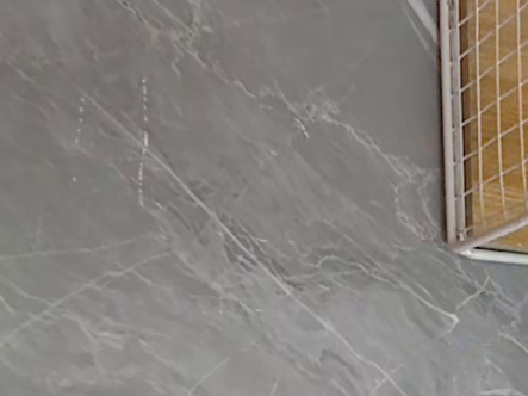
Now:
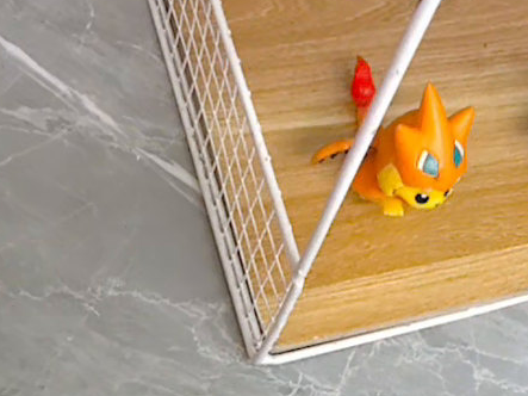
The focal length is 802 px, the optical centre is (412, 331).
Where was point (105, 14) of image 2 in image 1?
out of view
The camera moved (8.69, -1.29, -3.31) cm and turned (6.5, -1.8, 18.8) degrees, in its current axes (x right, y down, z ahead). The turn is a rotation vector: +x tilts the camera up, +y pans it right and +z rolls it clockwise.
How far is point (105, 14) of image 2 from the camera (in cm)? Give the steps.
Same point in image 1: out of view, so can't triangulate
Estimated depth ≈ 38.1 cm
